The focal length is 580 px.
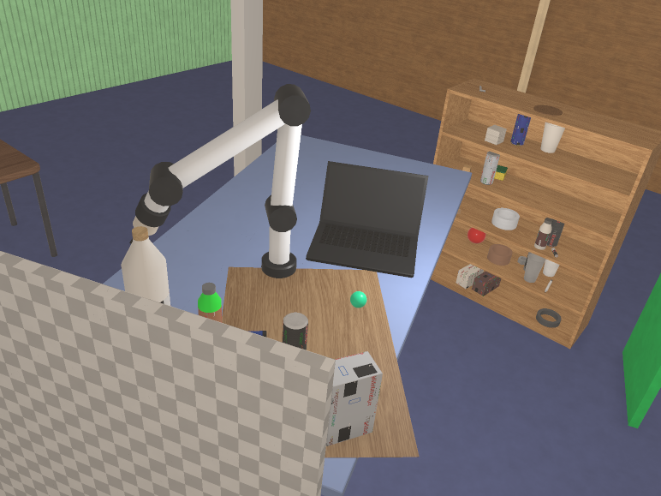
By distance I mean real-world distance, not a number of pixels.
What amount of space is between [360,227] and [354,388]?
0.802 metres

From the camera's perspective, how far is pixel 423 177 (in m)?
1.735

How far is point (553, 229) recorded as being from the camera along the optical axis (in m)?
2.337

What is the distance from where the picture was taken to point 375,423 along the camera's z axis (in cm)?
116.9

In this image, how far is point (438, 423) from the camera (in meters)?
2.030

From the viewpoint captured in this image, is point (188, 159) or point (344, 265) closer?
point (188, 159)

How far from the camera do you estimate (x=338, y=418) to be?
1.079 meters

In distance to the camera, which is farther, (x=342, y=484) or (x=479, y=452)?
(x=479, y=452)

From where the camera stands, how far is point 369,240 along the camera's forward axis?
68.02 inches

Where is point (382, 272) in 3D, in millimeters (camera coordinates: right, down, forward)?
(145, 69, 1610)

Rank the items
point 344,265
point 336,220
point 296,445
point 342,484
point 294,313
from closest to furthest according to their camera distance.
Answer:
point 296,445 < point 342,484 < point 294,313 < point 344,265 < point 336,220

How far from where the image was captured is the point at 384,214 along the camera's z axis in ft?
5.799

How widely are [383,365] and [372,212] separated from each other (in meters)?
0.596

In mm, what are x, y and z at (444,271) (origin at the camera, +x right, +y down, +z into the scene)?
(555, 112, 2800)

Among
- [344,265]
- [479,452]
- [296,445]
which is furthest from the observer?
[479,452]

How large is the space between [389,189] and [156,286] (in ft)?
2.726

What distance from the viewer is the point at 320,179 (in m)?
2.068

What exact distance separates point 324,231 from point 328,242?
0.062 metres

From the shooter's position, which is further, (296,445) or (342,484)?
(342,484)

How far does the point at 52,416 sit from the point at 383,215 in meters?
1.128

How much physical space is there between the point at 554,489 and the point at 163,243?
4.733 feet

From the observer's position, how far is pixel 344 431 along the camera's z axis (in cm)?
110.9

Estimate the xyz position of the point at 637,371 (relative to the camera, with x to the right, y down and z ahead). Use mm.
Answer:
(1143, 459, 2148)
